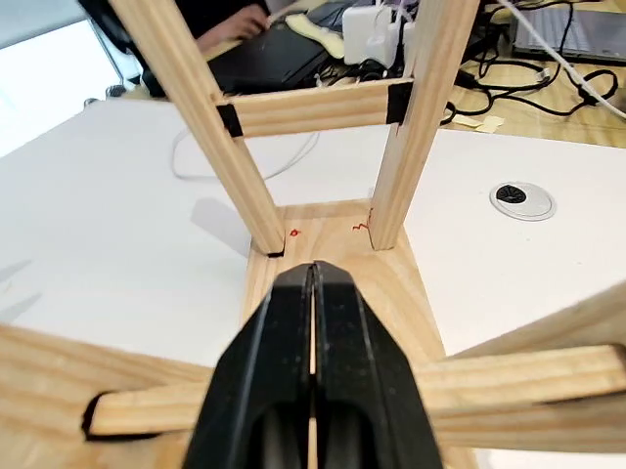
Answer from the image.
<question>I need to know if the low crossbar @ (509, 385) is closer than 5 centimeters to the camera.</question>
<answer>no</answer>
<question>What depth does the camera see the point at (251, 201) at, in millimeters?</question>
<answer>Roughly 216 millimeters.</answer>
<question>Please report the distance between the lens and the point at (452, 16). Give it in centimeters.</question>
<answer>I'd say 13.8 centimeters.</answer>
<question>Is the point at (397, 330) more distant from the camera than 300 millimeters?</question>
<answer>no</answer>
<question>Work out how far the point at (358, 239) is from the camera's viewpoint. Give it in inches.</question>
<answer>Estimated at 10.3 inches.</answer>
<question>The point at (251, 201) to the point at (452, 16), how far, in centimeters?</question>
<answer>~15.3 centimeters</answer>
